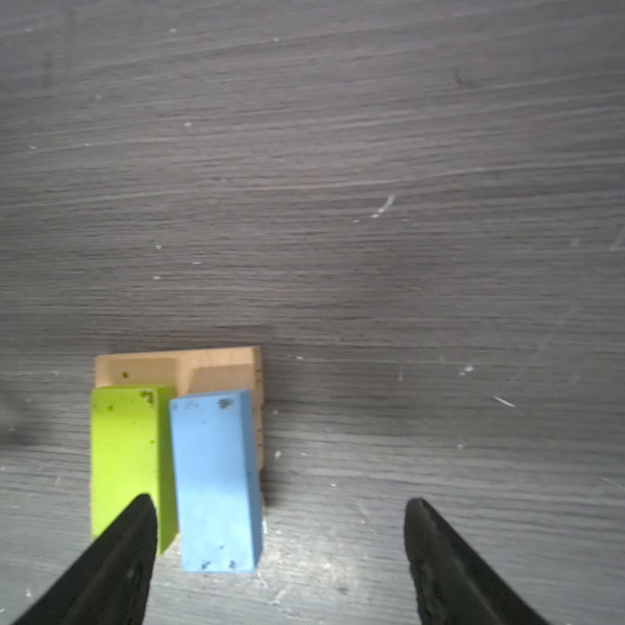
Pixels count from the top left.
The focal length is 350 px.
the on-screen vertical direction for getting the blue block at pixel (214,475) to the planks at pixel (180,365) is up
The direction the planks at pixel (180,365) must move sideways to be horizontally centred in the image is right.
Answer: to be horizontally centred in the photo, the green block at pixel (125,449) moves right.
The position of the blue block at pixel (214,475), relative to the green block at pixel (125,449) in the camera's left/right, up/down and forward/back directions, is 4 centimetres right, 1 centimetre down and 1 centimetre back.
